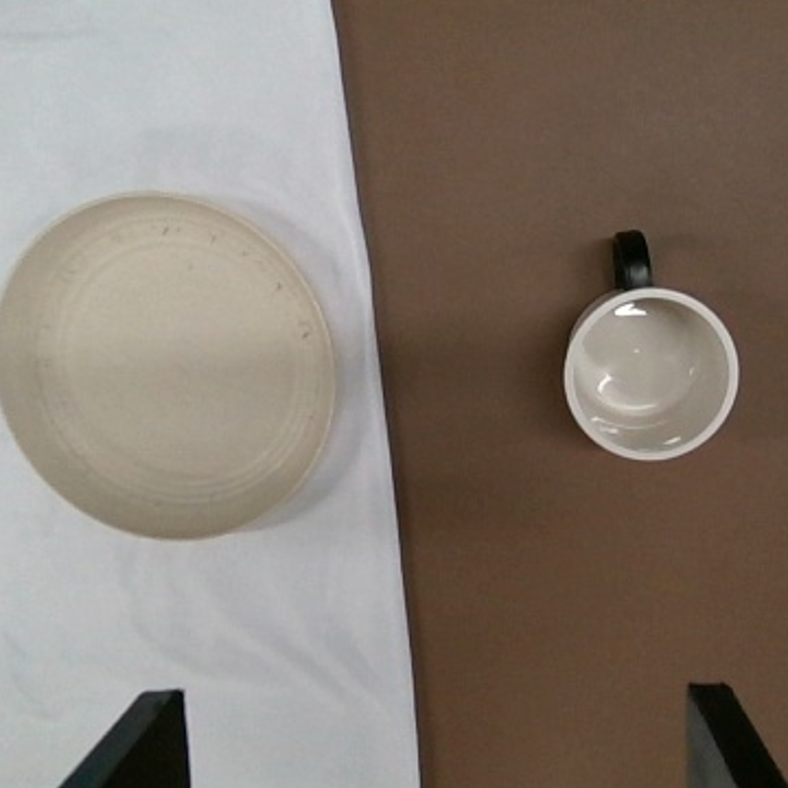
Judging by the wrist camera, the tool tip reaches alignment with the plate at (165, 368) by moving up.
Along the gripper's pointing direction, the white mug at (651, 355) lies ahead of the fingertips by 384 millimetres.
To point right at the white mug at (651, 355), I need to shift 115 millimetres right and 39 millimetres up.
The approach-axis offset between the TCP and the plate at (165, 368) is 399 millimetres.
